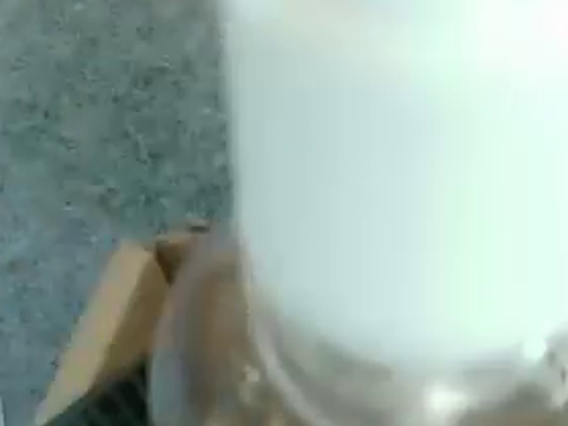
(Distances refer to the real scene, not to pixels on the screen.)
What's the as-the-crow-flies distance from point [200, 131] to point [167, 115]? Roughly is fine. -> 1 centimeter
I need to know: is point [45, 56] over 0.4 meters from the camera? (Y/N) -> N
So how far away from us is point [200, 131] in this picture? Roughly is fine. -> 20 centimeters
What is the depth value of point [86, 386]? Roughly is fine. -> 12 centimeters
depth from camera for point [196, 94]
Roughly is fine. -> 20 centimeters
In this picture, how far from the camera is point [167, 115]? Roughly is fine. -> 20 centimeters
